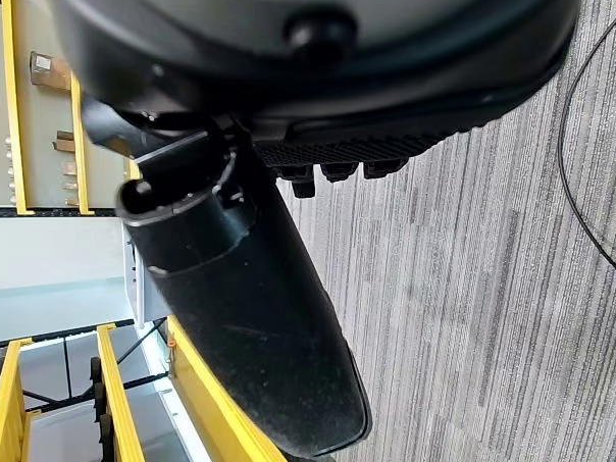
Prompt: distance camera point (381, 393)
Response: It's roughly 80 centimetres from the lens.

Prompt: distance camera point (274, 286)
Response: It's roughly 8 centimetres from the lens.

Prompt: distance camera point (397, 440)
Response: It's roughly 76 centimetres from the lens.

Prompt: distance camera point (604, 307)
Response: It's roughly 46 centimetres from the lens.

Prompt: distance camera point (234, 332)
Response: It's roughly 8 centimetres from the lens.

